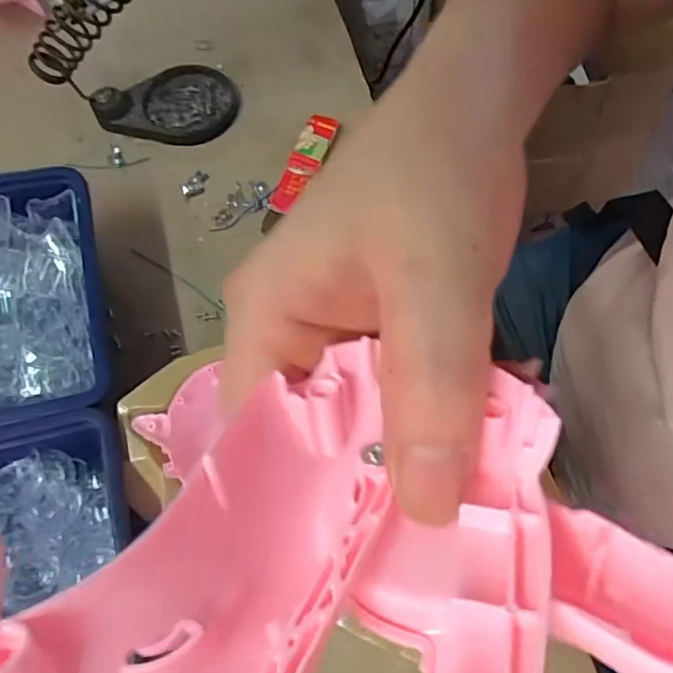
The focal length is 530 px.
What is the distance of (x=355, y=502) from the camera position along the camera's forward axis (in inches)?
4.10

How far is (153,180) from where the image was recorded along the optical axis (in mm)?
372

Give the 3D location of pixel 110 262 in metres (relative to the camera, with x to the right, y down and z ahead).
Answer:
(-0.139, -0.046, 0.339)

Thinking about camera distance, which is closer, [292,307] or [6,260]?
[292,307]

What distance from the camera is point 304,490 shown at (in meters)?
0.113

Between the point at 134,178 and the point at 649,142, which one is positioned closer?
the point at 134,178

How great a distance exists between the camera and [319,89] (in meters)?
0.396

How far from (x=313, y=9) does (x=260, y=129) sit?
0.432 ft

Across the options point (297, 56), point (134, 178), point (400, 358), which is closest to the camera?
point (400, 358)

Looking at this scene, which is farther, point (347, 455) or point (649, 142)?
point (649, 142)

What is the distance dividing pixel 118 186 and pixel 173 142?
0.049 m

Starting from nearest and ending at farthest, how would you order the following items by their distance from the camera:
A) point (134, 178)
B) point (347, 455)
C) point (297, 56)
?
point (347, 455)
point (134, 178)
point (297, 56)

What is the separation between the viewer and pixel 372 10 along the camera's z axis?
2.557ft

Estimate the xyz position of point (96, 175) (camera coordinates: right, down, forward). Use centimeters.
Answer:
(-16.2, -10.9, 37.5)

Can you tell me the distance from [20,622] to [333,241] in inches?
3.13

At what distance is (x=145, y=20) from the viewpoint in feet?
1.378

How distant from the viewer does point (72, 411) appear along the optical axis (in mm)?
248

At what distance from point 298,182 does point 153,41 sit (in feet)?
0.606

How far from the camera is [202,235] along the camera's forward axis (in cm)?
35.1

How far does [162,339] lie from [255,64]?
0.742 ft

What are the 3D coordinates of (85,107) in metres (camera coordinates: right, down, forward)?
(-0.175, -0.161, 0.389)

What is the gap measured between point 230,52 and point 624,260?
0.320 metres

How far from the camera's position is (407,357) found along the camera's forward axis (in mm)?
95
